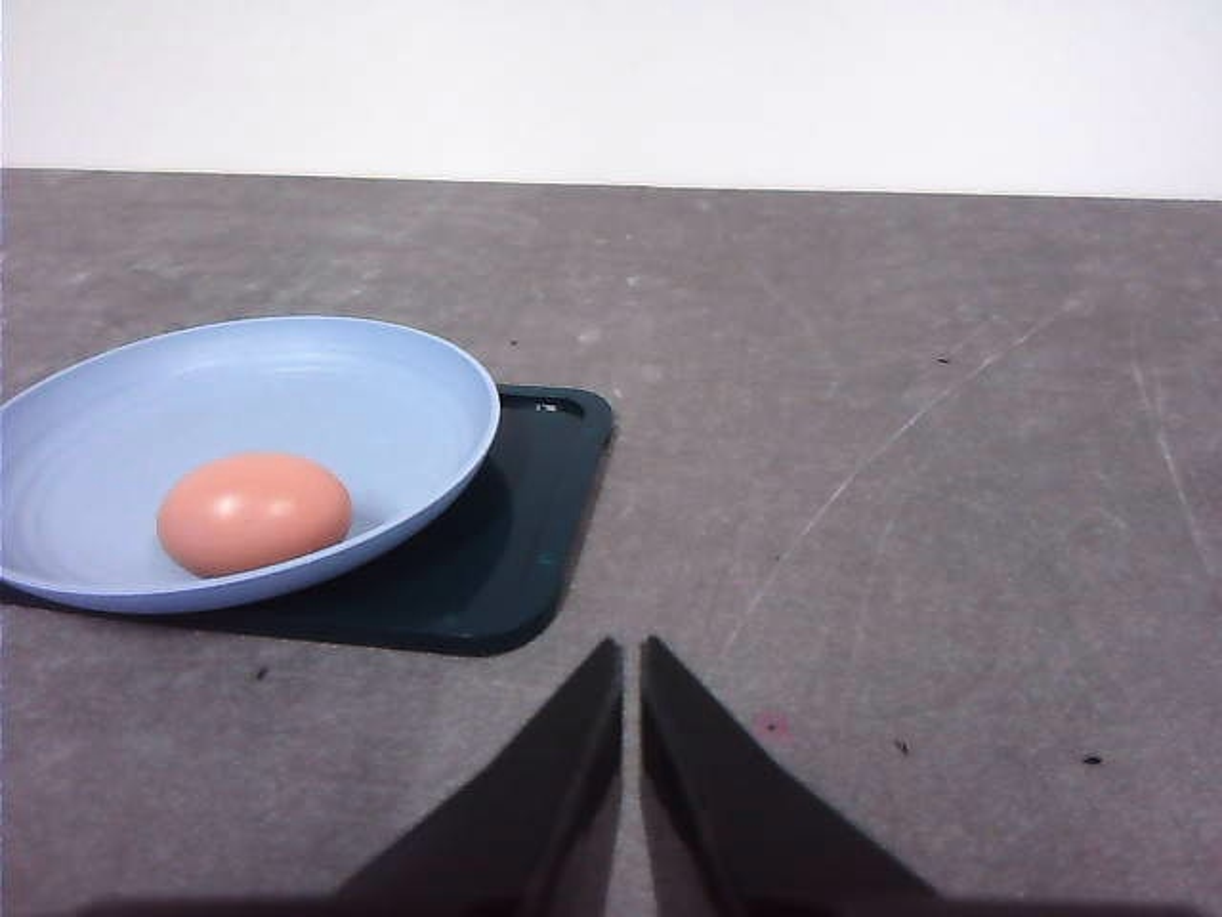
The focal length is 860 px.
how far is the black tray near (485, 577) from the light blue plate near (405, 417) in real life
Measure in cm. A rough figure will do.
approx 11 cm
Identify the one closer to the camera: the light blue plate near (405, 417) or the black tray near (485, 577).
The black tray, it seems.
